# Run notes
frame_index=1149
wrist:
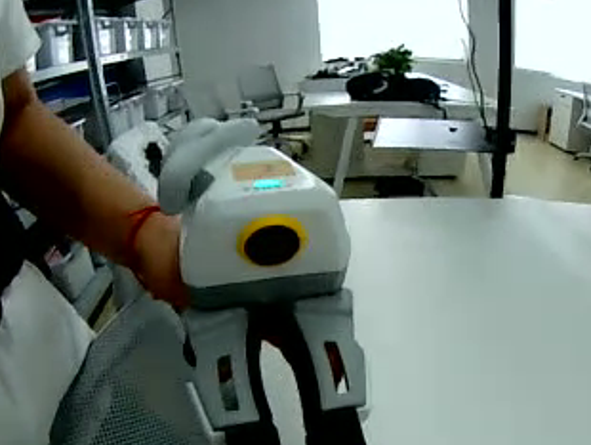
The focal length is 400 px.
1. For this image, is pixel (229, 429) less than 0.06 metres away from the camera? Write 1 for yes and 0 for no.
0
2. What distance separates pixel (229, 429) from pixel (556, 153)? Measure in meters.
As the crow flies, pixel (229, 429) to pixel (556, 153) is 4.89 metres.
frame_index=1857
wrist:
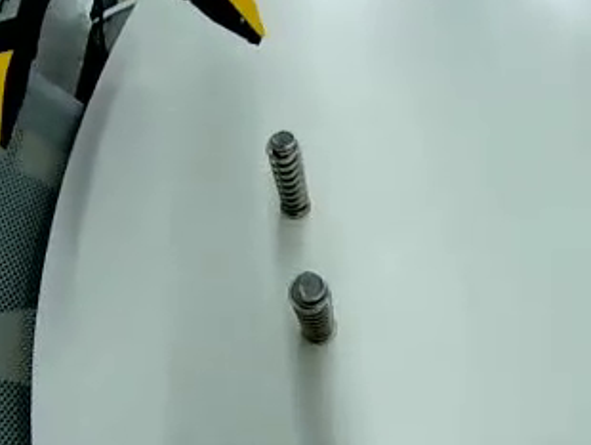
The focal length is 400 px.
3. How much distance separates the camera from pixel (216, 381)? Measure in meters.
From the lens, pixel (216, 381) is about 0.19 metres away.
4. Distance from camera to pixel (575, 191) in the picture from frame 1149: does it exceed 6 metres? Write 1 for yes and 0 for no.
0
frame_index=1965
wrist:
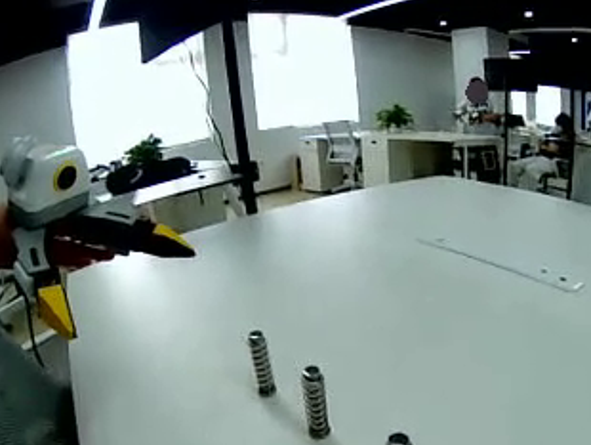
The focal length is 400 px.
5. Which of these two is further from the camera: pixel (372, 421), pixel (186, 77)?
Between pixel (186, 77) and pixel (372, 421), the one that lies farther from the camera is pixel (186, 77).
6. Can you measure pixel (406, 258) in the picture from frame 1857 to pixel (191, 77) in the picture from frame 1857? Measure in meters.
Measured point to point, pixel (406, 258) in the picture from frame 1857 and pixel (191, 77) in the picture from frame 1857 are 0.23 metres apart.
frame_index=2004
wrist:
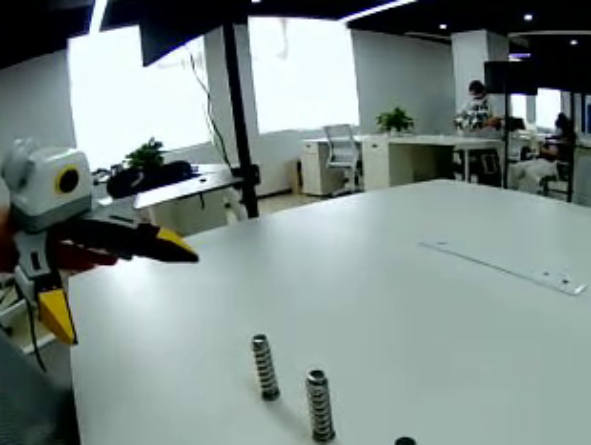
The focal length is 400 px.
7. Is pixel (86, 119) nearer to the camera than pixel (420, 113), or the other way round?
Comparing how far pixel (420, 113) and pixel (86, 119) are from the camera, the nearer is pixel (86, 119).
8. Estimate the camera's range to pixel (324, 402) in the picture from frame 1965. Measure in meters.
Along the camera's viewing axis, pixel (324, 402) in the picture from frame 1965 is 0.26 metres out.
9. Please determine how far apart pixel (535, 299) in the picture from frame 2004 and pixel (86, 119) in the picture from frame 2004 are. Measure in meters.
The direct distance between pixel (535, 299) in the picture from frame 2004 and pixel (86, 119) in the picture from frame 2004 works out to 4.75 metres.
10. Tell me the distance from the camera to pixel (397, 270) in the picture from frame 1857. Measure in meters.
Pixel (397, 270) in the picture from frame 1857 lies at roughly 0.21 metres from the camera.
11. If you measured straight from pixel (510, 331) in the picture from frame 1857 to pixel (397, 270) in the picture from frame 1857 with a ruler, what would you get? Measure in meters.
The vector from pixel (510, 331) in the picture from frame 1857 to pixel (397, 270) in the picture from frame 1857 has a length of 0.07 metres.
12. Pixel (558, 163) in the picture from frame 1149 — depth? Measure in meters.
Seen from the camera, pixel (558, 163) in the picture from frame 1149 lies at a depth of 3.60 metres.
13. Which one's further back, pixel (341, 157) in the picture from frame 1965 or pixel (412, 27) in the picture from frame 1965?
Between pixel (341, 157) in the picture from frame 1965 and pixel (412, 27) in the picture from frame 1965, the one lying at greater depth is pixel (412, 27) in the picture from frame 1965.
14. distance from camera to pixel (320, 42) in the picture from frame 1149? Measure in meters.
By my estimate, pixel (320, 42) in the picture from frame 1149 is 4.28 metres from the camera.
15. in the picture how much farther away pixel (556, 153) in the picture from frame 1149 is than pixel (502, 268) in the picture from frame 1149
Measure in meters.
Relative to pixel (502, 268) in the picture from frame 1149, pixel (556, 153) in the picture from frame 1149 is further back by 3.35 metres.
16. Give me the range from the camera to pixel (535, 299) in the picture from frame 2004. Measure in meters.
Along the camera's viewing axis, pixel (535, 299) in the picture from frame 2004 is 0.44 metres out.
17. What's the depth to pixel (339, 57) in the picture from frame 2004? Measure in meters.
The distance between the lens and pixel (339, 57) in the picture from frame 2004 is 5.56 metres.
